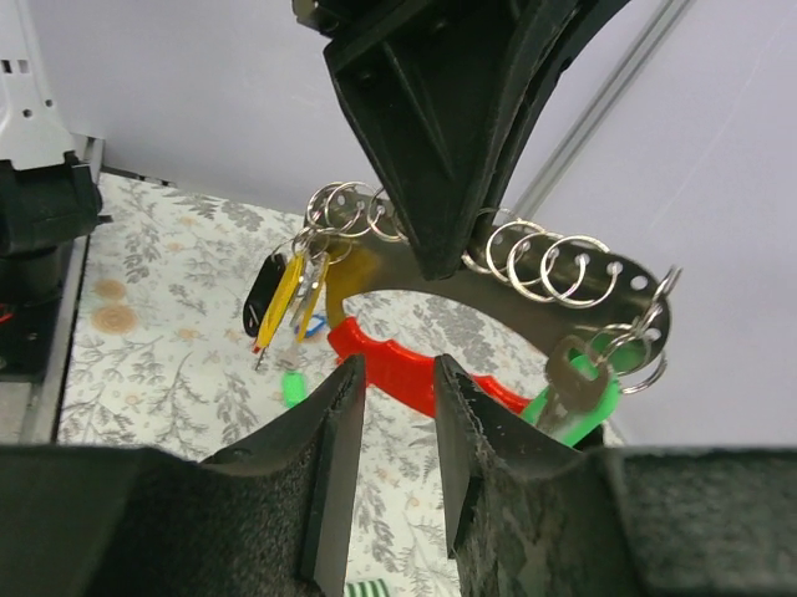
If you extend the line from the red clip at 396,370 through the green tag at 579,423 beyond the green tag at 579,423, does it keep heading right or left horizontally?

Right.

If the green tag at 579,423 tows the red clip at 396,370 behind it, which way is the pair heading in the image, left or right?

Right.

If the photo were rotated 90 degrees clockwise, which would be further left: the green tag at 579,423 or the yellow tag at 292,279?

The green tag.

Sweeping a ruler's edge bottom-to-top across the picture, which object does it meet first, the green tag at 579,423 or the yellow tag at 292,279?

The green tag.

